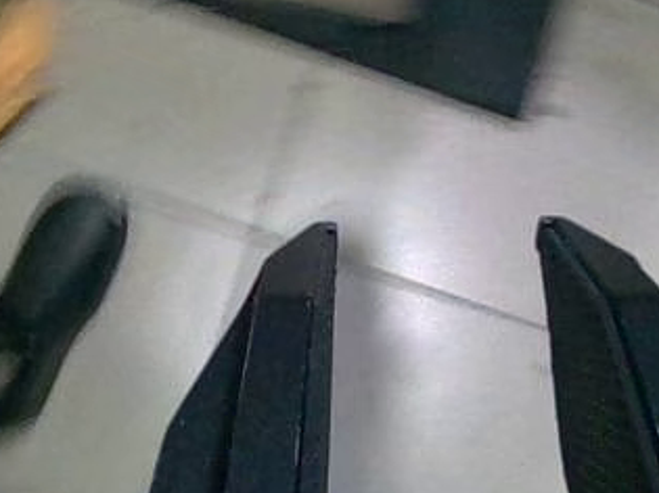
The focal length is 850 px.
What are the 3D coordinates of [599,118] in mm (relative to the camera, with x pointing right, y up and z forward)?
(219, 104, 674)

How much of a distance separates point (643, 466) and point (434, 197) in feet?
2.05

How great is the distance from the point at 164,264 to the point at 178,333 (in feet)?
0.18

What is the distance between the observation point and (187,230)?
691 mm

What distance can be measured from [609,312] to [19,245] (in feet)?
2.10

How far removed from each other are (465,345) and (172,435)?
0.62 meters

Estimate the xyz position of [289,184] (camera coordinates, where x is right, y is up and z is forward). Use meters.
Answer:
(-0.033, 0.052, 0.699)

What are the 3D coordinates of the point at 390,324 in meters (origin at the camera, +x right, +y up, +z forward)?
(0.049, -0.061, 0.688)

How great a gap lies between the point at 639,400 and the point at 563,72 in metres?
0.64

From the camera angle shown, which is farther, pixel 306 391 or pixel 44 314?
pixel 44 314

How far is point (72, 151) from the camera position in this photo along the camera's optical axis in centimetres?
69.9

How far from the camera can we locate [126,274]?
0.69m

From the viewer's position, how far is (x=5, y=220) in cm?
70.0

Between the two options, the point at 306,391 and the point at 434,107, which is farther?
the point at 434,107

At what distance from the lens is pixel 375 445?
0.68 metres

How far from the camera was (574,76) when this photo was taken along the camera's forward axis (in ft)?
2.23

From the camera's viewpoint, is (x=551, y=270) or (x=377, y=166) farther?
(x=377, y=166)

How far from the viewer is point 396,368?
68.5cm

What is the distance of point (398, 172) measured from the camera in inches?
27.48

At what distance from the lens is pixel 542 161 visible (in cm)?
67.9

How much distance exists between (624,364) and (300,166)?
62.6 cm
